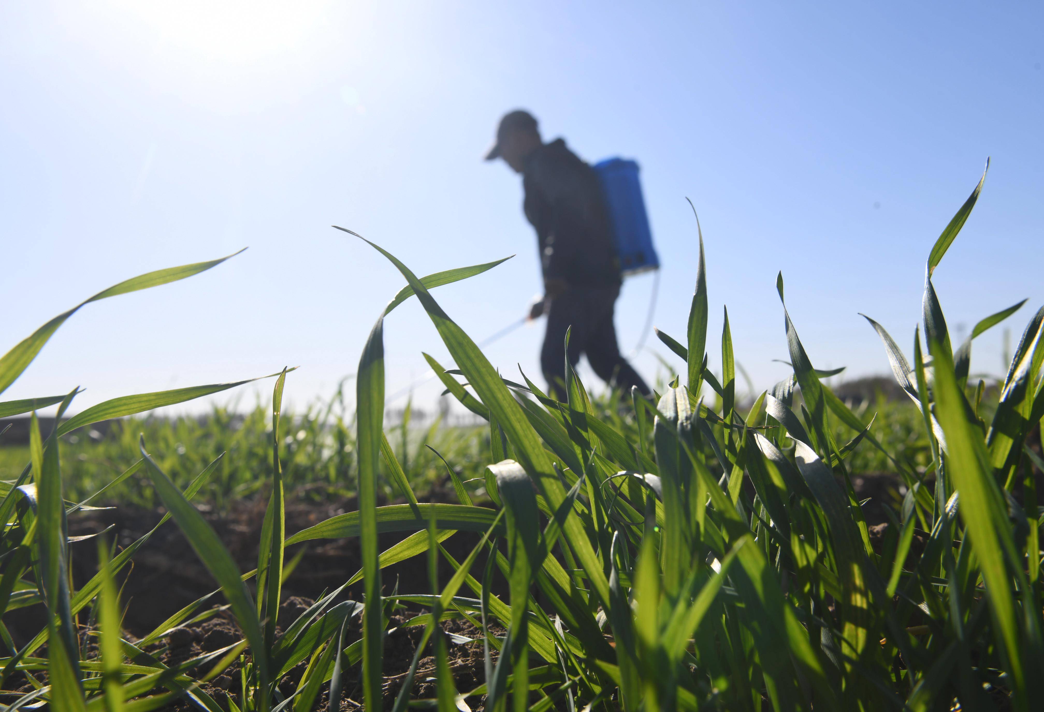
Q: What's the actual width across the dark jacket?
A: 0.42 meters.
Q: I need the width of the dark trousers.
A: 0.45 meters.
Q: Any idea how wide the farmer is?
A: 0.41 meters.
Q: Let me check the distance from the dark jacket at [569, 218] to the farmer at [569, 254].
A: 0.22 meters.
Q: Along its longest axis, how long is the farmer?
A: 1.58 meters.
